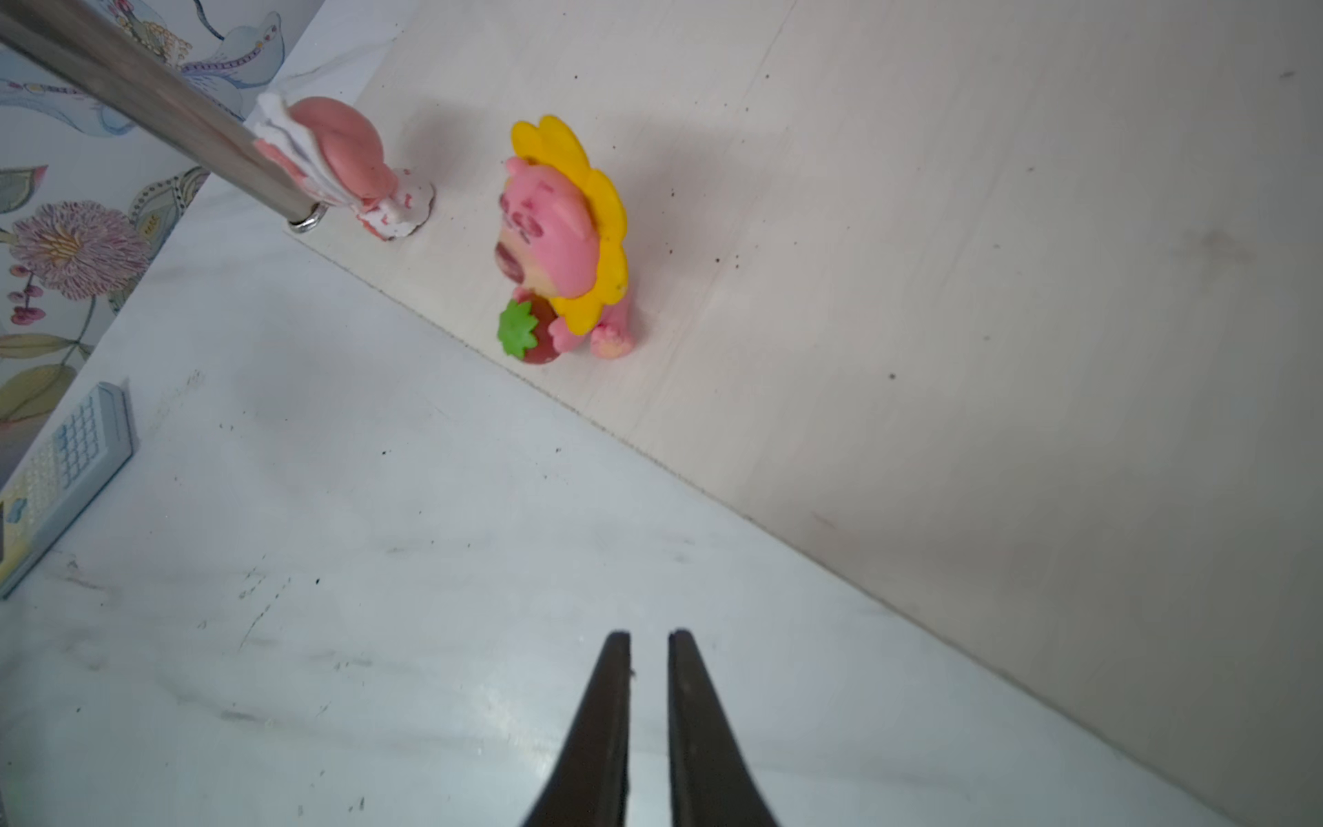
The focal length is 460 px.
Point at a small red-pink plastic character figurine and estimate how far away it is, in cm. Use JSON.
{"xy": [314, 136], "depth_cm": 17.2}
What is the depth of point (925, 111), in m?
0.15
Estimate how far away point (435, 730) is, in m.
0.22
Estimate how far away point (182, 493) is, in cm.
33.4
